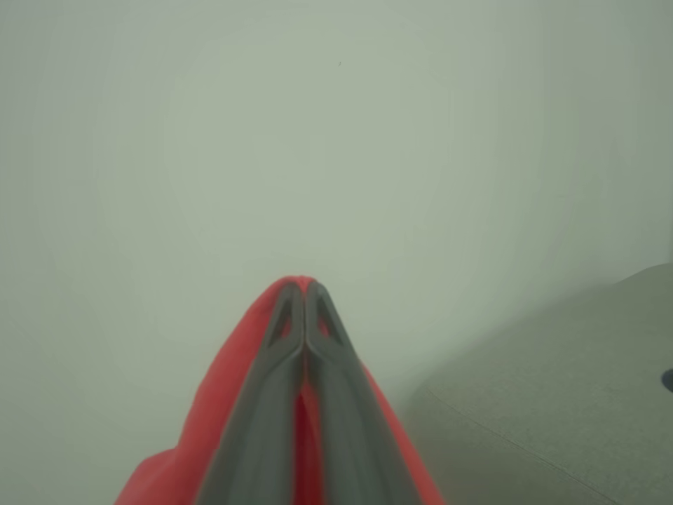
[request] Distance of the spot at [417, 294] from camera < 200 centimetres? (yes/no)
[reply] Yes
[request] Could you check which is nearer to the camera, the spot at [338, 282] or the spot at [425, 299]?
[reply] The spot at [338, 282]
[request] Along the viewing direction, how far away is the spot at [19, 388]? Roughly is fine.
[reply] 41 centimetres
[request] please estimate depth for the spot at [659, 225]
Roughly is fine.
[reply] 128 centimetres
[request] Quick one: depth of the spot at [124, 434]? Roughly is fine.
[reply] 49 centimetres
